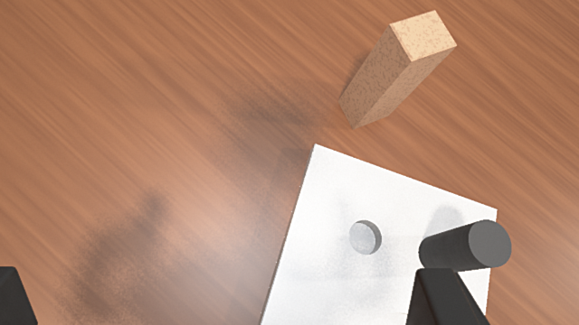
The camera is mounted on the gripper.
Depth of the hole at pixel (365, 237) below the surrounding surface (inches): 0.3
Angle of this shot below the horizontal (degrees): 68
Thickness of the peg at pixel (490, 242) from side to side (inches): 0.8
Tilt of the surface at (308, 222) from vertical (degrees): 90
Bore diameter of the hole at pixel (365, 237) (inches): 0.7
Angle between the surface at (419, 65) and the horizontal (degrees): 90
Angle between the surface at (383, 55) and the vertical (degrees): 0
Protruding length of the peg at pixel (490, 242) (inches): 1.7
